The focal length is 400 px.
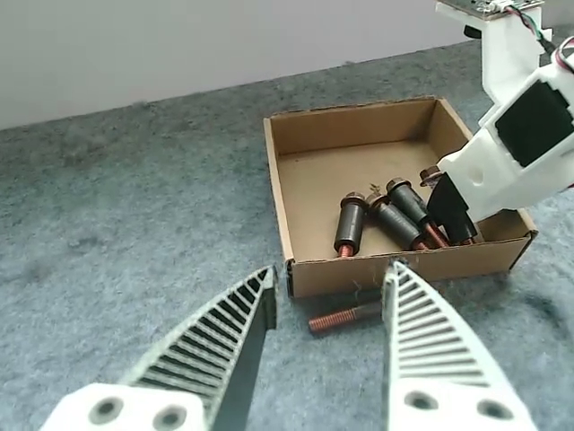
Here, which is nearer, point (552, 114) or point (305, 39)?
point (552, 114)

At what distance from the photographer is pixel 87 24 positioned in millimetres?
390

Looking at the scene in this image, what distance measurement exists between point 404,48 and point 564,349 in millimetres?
389

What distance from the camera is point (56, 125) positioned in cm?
42.9

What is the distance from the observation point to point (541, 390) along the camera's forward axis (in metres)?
0.213

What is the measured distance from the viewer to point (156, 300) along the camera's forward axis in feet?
0.879

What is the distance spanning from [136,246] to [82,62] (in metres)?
0.229

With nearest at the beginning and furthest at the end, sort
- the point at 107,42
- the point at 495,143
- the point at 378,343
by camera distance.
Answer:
the point at 495,143 < the point at 378,343 < the point at 107,42

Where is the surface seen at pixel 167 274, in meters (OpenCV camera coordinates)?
(-0.084, 0.041, 0.283)

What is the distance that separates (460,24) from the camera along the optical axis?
19.51 inches

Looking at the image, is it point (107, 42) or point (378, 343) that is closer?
point (378, 343)

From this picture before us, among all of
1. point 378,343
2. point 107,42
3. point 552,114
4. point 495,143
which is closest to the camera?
point 552,114

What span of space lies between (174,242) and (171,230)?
14 millimetres

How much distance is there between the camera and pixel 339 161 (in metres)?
0.356

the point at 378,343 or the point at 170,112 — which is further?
the point at 170,112

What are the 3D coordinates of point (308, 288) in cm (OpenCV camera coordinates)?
(1.3, 4.7, 25.8)

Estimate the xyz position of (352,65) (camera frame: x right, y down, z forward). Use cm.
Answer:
(7.7, -18.0, 48.8)

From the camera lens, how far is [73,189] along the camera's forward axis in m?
0.353

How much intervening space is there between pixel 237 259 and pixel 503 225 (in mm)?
181

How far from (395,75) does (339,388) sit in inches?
14.25

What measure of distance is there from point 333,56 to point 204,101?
6.34 inches

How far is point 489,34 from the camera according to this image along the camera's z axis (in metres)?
0.223

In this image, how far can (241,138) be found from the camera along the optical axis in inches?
15.44
